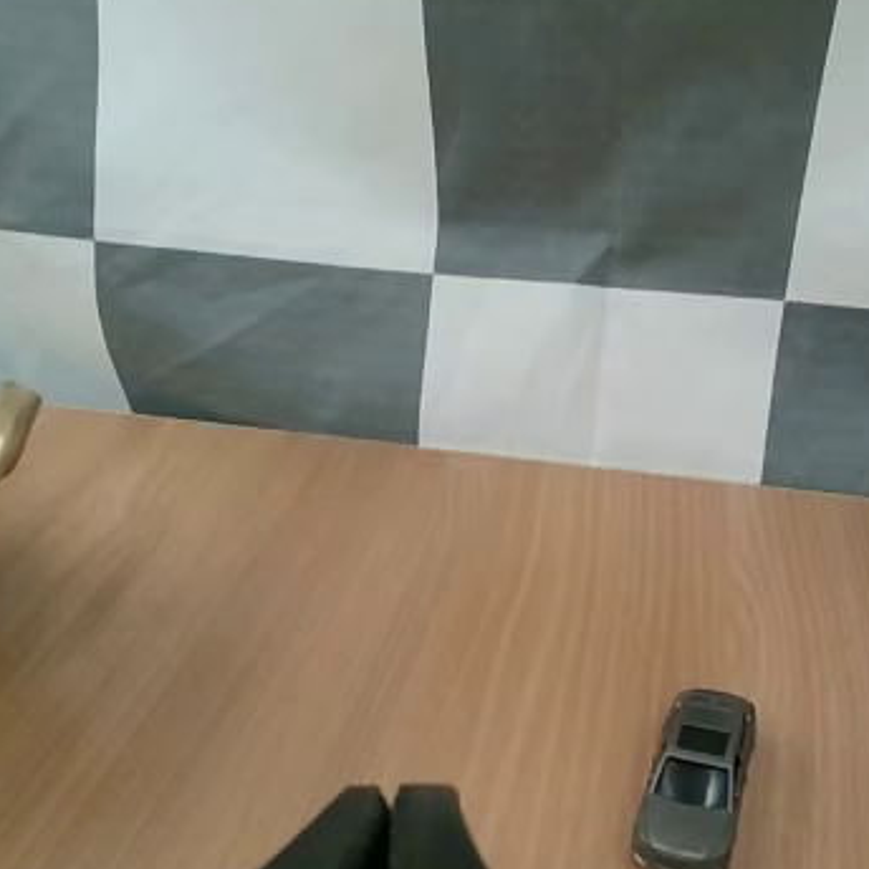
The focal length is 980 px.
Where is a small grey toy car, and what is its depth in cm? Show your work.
Position in the image: (698, 766)
Endpoints: (650, 776), (742, 795)
Span in pixels = sqrt((742 - 650)**2 + (795 - 776)**2) = 94 px
Actual span ~ 2.5 cm
Distance from the camera = focal length * actual span / span in pixels = 980 * 2.5 / 94 = 26.1 cm
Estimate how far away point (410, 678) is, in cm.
32.6
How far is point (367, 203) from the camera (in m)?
0.433
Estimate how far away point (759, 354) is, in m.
0.427
